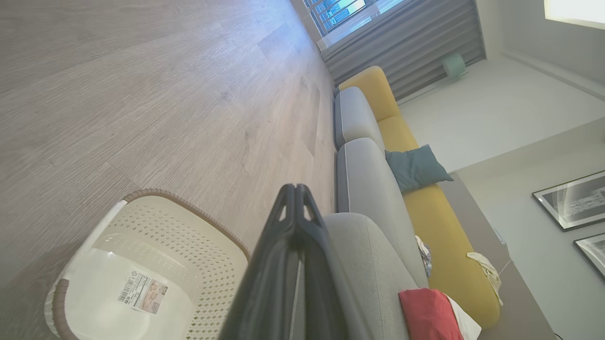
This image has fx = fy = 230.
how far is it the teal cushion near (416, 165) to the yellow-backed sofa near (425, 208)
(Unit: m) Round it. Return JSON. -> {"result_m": 0.4}
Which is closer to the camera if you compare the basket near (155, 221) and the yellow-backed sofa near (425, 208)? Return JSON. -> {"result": "basket"}
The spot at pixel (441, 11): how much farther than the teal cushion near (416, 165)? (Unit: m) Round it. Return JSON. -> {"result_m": 1.1}
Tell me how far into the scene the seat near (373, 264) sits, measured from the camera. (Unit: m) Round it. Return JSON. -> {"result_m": 0.6}
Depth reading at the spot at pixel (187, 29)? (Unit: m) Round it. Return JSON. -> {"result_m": 0.9}
